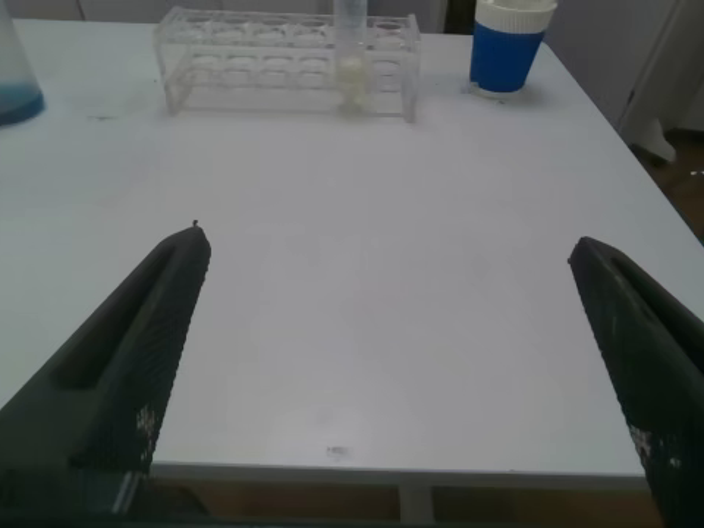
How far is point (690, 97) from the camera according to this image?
1.746 m

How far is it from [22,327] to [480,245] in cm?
29.5

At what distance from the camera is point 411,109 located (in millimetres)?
459

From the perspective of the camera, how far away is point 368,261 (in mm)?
323

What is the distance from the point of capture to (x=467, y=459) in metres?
0.226

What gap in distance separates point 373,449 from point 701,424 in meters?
0.174

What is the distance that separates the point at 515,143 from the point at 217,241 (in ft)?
0.935

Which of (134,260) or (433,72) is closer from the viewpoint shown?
(134,260)

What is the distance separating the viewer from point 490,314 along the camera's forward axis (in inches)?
11.54

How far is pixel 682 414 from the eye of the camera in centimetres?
7.8

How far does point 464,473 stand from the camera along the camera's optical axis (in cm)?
22.3

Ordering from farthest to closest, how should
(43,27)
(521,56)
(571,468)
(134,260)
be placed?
(43,27) > (521,56) > (134,260) > (571,468)

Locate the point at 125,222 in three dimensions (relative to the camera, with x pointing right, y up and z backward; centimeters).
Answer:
(-16.5, 3.0, -34.4)

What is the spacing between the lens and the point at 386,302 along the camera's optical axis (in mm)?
297

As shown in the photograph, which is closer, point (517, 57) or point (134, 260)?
point (134, 260)

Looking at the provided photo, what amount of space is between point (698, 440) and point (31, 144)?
1.635 ft

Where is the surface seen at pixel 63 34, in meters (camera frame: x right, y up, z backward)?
(-0.362, 0.288, -0.593)

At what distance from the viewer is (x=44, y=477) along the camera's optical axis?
0.061 metres

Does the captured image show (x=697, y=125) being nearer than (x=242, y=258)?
No

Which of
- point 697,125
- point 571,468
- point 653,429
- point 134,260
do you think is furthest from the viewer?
point 697,125

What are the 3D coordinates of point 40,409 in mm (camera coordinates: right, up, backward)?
(-46, -22, -69)

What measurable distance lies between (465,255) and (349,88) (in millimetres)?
219

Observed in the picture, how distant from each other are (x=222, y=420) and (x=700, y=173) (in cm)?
193.9
